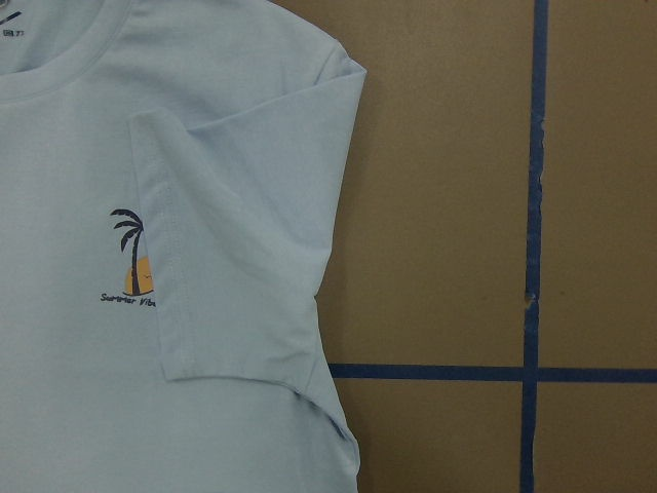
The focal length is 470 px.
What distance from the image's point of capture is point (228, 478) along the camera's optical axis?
0.319 m

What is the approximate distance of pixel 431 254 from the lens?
1.076ft

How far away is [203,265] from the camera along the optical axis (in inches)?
12.72

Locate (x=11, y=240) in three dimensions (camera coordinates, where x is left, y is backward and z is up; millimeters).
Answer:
(214, -319, 3)

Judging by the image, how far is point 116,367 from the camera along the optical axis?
1.047 feet

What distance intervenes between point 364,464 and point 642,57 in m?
0.345

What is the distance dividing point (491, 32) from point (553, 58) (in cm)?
4.8

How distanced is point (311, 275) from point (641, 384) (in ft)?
0.792

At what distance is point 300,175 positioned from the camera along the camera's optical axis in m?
0.326

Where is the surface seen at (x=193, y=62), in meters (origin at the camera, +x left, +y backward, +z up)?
(0.094, -0.326, 0.126)

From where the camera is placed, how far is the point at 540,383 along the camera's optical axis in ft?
1.075

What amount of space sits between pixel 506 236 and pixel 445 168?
0.208 feet

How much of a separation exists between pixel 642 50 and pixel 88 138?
390mm

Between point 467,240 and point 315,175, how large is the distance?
0.375 feet

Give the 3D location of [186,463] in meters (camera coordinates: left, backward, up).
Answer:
(0.096, -0.318, -0.147)

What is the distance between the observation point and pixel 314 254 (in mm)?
325

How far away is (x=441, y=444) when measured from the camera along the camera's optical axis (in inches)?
12.81

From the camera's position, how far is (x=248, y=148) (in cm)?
32.7
